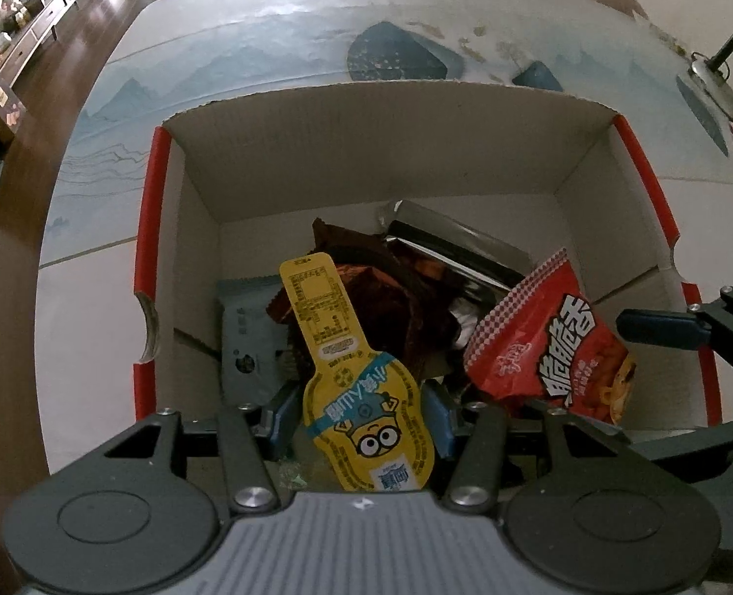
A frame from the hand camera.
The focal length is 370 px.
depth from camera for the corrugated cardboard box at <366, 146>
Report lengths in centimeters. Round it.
20 centimeters from the camera.

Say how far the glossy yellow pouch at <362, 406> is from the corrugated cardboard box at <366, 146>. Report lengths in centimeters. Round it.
Somewhere around 14 centimeters.

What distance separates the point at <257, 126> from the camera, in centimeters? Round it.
It's about 17 centimeters away.

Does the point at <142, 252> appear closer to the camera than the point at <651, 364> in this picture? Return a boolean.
True

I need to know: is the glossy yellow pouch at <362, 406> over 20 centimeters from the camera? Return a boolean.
False

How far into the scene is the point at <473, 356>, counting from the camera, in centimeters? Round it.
Maybe 16 centimeters.

